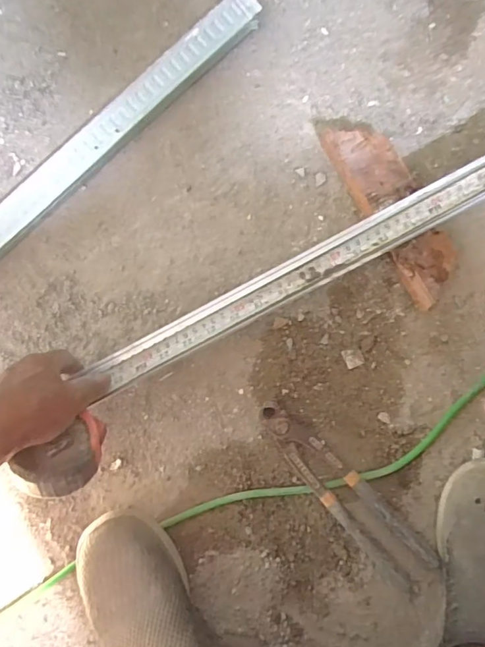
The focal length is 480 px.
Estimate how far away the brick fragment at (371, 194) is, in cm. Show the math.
Edges: (320, 121), (430, 308)
Physical size ≈ 21.5 cm
Size in pixels = sqrt((430 - 320)^2 + (308 - 121)^2) = 217 px
Depth = focal length * physical size / size in pixels = 480 * 21.5 / 217 = 47.6 cm
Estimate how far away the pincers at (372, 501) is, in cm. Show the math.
Edges: (264, 406), (429, 570)
Physical size ≈ 23.0 cm
Size in pixels = sqrt((429 - 264)^2 + (570 - 406)^2) = 233 px
Depth = focal length * physical size / size in pixels = 480 * 23.0 / 233 = 47.4 cm
